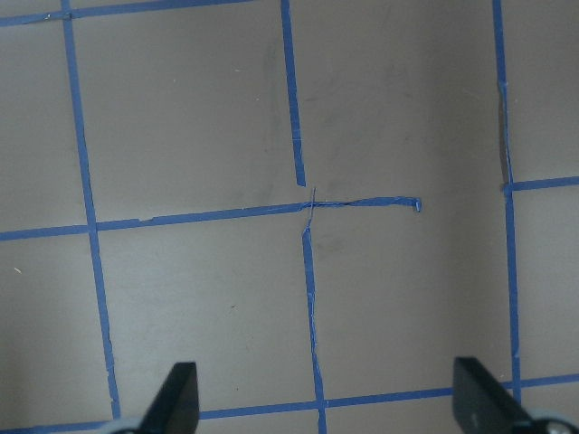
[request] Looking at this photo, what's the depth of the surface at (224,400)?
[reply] The distance from the camera to the surface at (224,400) is 50.7 cm.
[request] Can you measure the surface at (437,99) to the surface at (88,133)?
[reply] The distance separating the surface at (437,99) and the surface at (88,133) is roughly 39.8 cm.
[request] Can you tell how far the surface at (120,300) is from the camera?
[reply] The camera sees the surface at (120,300) at a depth of 49.5 cm.
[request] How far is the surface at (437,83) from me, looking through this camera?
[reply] The surface at (437,83) lies at roughly 47.5 cm from the camera.
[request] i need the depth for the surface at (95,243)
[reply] The camera's distance to the surface at (95,243) comes out to 48.8 cm.
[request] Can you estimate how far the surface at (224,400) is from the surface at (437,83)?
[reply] The real-world distance between the surface at (437,83) and the surface at (224,400) is approximately 44.7 cm.
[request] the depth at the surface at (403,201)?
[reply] The depth at the surface at (403,201) is 48.7 cm.
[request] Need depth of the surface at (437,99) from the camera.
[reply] From where the picture was taken, the surface at (437,99) is about 47.6 cm away.
